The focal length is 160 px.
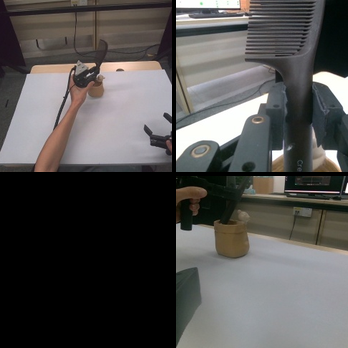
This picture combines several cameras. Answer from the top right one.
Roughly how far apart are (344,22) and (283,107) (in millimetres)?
939

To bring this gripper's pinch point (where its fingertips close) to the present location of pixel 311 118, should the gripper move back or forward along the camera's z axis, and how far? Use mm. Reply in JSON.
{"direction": "back", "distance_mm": 18}

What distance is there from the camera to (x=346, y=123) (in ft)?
0.20

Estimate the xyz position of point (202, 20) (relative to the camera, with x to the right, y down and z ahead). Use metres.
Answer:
(-0.397, -0.447, 1.110)

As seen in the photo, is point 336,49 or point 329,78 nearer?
point 329,78

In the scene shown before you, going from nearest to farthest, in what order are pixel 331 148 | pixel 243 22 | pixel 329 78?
pixel 331 148, pixel 329 78, pixel 243 22

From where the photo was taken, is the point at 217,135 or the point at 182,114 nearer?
the point at 217,135

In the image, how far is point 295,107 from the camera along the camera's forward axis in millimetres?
91

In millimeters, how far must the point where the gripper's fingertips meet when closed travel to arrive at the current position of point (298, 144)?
34

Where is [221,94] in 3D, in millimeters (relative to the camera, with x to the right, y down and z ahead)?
(-398, 90, 1622)

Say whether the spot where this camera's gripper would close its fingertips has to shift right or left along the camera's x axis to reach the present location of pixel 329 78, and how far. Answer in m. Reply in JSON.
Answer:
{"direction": "right", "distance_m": 0.189}

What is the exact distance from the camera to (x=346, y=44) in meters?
0.84

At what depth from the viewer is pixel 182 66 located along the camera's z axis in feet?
3.95

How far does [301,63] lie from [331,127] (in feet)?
0.12

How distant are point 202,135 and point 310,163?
24.5cm

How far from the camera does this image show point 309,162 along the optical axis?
0.09m

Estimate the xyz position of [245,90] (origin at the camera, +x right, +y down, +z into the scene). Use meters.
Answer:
(-0.166, 0.050, 1.709)

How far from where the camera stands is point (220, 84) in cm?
178.8

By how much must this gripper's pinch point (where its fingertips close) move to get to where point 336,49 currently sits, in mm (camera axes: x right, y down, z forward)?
(437, -231, 795)

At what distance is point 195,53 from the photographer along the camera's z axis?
3.993 ft

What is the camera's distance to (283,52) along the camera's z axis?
0.285 feet

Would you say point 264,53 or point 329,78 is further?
point 329,78

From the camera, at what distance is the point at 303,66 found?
84 millimetres

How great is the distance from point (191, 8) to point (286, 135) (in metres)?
1.51

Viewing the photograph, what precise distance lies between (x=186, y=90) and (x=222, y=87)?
0.49 m

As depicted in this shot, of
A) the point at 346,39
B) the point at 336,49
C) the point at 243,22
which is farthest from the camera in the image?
the point at 243,22

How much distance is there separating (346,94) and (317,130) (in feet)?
1.05
